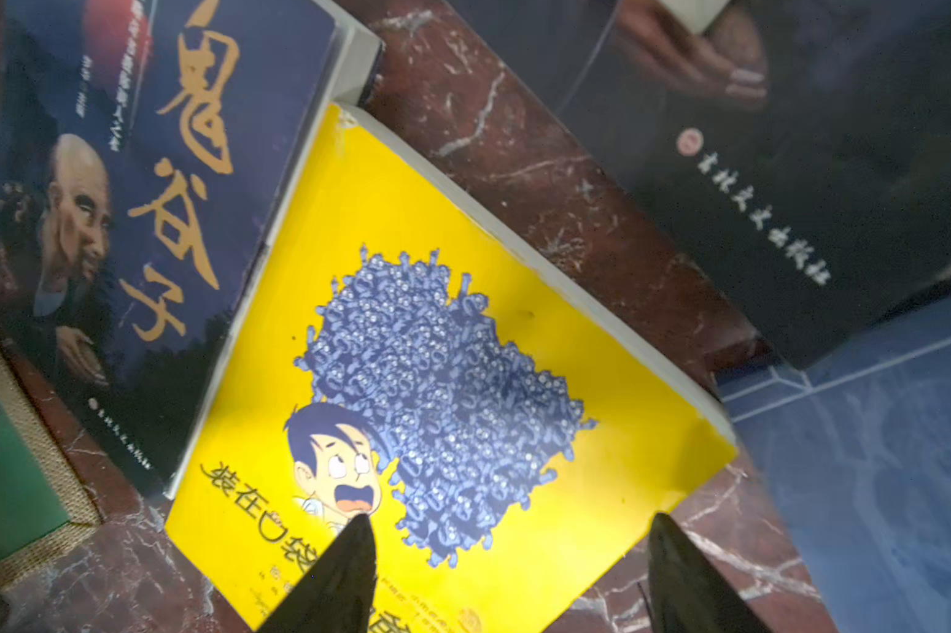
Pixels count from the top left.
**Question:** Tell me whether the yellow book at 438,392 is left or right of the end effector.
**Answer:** Left

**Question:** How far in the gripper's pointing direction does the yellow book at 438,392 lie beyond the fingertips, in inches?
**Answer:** Around 1.7 inches

